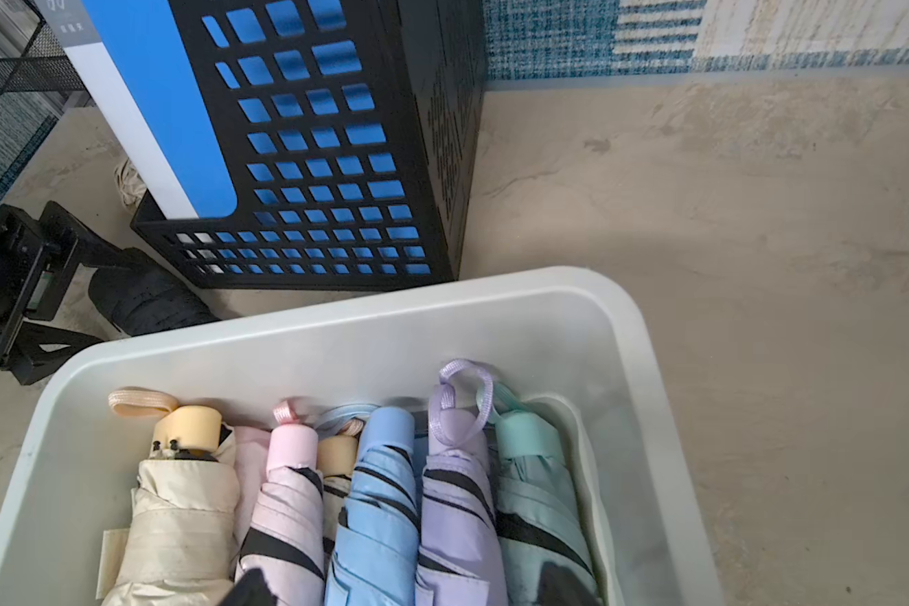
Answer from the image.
1. Looking at this shot, is the storage box at (552, 326) on the right side of the fingertips? Return a boolean.
True
2. i'm wondering: would 0.3 m forward take the fingertips past the storage box at (552, 326)? Return a boolean.
True
